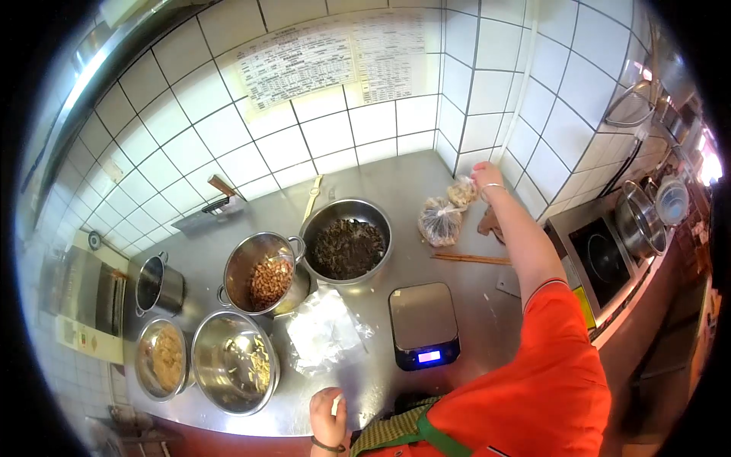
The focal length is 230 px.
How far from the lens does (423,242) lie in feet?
2.12

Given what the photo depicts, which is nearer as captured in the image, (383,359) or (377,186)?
(383,359)

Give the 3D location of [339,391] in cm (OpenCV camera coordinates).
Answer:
(-6.2, 28.8, 36.2)

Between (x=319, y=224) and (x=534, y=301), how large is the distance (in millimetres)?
580

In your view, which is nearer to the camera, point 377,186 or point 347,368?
point 347,368

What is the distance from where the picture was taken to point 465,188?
0.60 meters

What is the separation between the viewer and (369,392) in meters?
0.47

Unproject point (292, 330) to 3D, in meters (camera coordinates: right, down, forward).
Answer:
(-0.204, 0.238, 0.532)

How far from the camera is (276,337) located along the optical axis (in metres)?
0.53

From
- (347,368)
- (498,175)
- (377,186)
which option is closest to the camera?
(498,175)

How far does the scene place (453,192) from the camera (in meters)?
0.64

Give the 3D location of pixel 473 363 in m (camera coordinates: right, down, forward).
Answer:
(0.246, 0.312, 0.473)

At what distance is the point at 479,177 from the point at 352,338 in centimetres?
48.0

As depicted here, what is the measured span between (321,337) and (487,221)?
1.824 ft

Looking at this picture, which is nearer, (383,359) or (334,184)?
(383,359)

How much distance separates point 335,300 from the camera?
0.56 meters

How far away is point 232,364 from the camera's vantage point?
19.91 inches

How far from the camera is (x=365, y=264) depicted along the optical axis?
61.8 centimetres

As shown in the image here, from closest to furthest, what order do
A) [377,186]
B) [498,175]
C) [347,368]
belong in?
1. [498,175]
2. [347,368]
3. [377,186]

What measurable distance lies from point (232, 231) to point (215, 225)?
0.298ft

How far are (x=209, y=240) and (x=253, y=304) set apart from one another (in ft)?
1.38

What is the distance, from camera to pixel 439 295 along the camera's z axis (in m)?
0.54

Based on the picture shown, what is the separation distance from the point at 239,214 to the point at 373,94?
66.1cm
